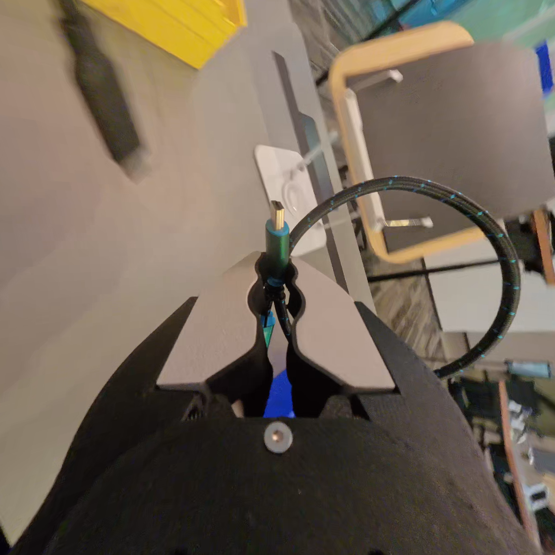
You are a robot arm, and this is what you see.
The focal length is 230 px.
Input: Which one is farther, camera-wise: the point at [22, 51] or the point at [519, 463]? Answer in JSON.
Output: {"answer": "point at [519, 463]"}
Input: What's the depth to the point at [275, 155]? (Unit: feet) Answer in JSON.
Output: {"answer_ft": 1.6}
Input: How much is the distance from the point at [110, 211] to the point at [377, 16]? (Unit: feet) Answer in JSON.
Output: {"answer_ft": 20.6}
Input: Distance, the point at [22, 51] to the point at [474, 303]? (Unit: feet) Answer in JSON.
Output: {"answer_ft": 16.9}
Input: Please tell me the depth of the point at [377, 16] as seen from the camera. (Unit: feet) Answer in JSON.
Output: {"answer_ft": 13.5}
Input: closest to cam between the point at [110, 211] and the point at [429, 287]? Answer in JSON.
Output: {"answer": "point at [110, 211]"}
